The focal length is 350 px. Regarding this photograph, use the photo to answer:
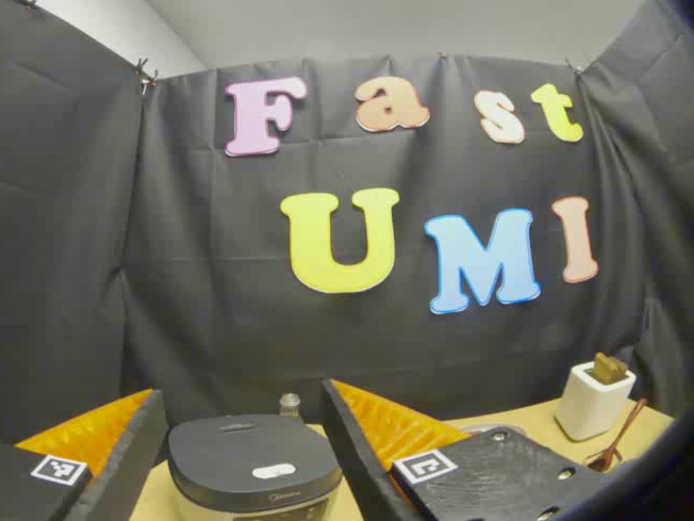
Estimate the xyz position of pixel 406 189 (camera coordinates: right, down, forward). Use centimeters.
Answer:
(18.7, -23.5, 100.5)

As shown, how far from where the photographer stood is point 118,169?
92.5 cm

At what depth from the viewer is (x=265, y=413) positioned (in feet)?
2.988

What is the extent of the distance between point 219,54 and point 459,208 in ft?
9.550

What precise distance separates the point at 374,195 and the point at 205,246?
0.530 meters

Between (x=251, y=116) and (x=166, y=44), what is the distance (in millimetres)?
1931

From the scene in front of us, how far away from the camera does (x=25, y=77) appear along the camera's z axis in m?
0.481

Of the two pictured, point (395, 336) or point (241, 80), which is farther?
point (241, 80)

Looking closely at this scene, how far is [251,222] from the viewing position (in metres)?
0.970

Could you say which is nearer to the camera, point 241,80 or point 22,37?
point 22,37

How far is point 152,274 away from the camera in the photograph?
92.9 cm

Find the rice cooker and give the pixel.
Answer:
(254,481)

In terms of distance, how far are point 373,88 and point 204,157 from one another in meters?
0.655

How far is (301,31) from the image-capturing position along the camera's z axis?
2.254 meters

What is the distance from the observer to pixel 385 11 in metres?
1.999

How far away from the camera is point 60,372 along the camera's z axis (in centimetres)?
63.5

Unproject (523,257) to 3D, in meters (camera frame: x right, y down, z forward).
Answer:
(0.562, 0.009, 0.970)
